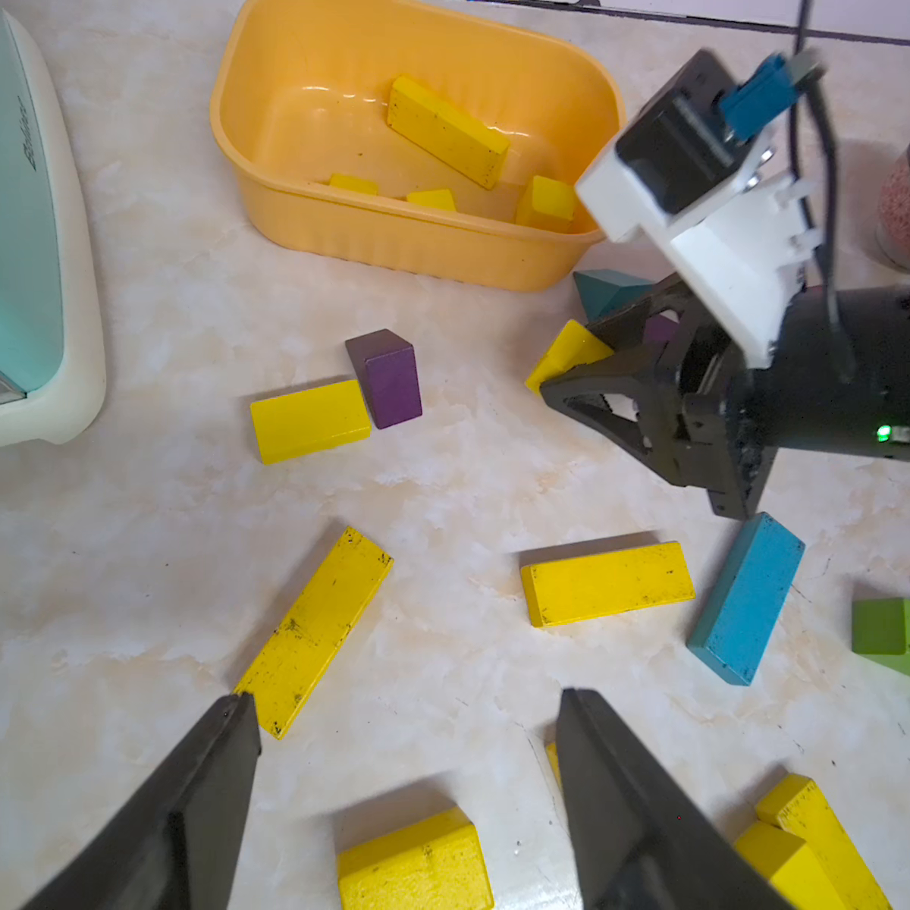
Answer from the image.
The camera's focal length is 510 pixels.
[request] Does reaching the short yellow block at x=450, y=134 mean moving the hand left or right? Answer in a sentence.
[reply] With the gripper as reference, the short yellow block at x=450, y=134 sits to the right.
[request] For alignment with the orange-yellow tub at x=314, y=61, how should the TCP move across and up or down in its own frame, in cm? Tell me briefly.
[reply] Move 6.2 centimeters to the left and 14.6 centimeters up.
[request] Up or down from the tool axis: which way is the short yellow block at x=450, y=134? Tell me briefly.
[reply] Shift up.
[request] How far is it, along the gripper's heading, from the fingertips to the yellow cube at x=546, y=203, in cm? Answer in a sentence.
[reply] Projected onto the approach axis, the distance from the fingertips to the yellow cube at x=546, y=203 comes to 29.8 centimeters.
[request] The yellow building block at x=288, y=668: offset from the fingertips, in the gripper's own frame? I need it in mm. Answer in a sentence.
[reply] Shift 52 millimeters to the left, 106 millimeters down and 100 millimeters forward.
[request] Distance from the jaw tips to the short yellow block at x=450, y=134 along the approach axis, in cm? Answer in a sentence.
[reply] The short yellow block at x=450, y=134 lies ahead of the gripper tips, along the gripper axis, by 33.7 centimeters.
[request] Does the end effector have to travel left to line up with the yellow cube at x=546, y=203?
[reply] no
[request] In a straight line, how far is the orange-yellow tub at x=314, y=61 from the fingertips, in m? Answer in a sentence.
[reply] The orange-yellow tub at x=314, y=61 sits 0.398 meters from the gripper's fingertips.
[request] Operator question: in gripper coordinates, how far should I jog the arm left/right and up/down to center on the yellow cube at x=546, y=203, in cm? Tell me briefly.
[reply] You'd move 9.3 centimeters to the right and 6.5 centimeters up.
